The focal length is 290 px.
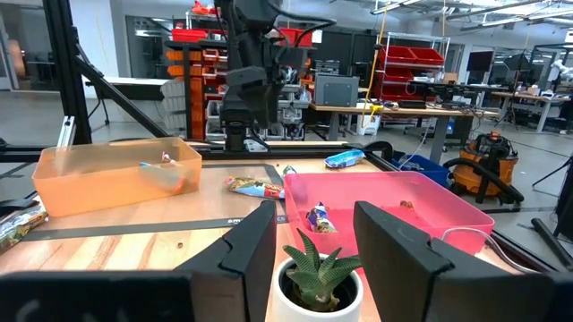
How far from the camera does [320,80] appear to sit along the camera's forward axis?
2335 mm

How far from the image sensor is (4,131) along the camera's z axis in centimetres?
309.4

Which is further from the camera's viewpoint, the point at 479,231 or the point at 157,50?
the point at 157,50

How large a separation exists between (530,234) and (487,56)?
2343 mm

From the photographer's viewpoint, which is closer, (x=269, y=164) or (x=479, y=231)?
(x=479, y=231)

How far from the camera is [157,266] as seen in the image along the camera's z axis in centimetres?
35.4

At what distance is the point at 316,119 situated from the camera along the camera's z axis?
8.950 ft

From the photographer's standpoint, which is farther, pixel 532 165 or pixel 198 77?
pixel 532 165

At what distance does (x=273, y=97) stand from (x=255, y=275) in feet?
1.629

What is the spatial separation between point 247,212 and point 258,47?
0.272 metres

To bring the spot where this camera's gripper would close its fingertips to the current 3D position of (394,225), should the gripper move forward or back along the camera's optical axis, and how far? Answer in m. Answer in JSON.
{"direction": "back", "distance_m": 0.027}

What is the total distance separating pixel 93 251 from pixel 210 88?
2232 millimetres

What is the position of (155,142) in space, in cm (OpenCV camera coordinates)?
(-28.6, -4.3, 62.4)

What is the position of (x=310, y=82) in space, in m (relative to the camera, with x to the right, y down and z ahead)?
(0.191, -0.671, 2.431)

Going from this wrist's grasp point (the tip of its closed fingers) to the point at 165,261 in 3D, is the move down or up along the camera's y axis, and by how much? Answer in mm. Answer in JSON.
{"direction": "down", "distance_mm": 107}

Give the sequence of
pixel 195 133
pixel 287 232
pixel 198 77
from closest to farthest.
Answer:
pixel 287 232 → pixel 198 77 → pixel 195 133

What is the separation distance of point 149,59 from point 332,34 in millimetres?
2879

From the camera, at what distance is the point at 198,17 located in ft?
10.028

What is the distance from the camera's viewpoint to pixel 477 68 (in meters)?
3.573

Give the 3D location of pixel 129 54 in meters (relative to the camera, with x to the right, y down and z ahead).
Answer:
(-2.435, -1.672, 4.421)

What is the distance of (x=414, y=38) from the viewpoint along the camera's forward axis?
483.0cm

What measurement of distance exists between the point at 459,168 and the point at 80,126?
2.984 meters

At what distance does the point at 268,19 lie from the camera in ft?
1.321

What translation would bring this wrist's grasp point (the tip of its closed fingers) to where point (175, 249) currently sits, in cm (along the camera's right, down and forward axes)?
(-16.0, 9.9, 27.7)

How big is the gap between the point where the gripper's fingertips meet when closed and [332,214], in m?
0.408

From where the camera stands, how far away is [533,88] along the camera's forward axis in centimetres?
485.3

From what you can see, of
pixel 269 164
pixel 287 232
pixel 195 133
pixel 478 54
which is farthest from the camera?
pixel 478 54
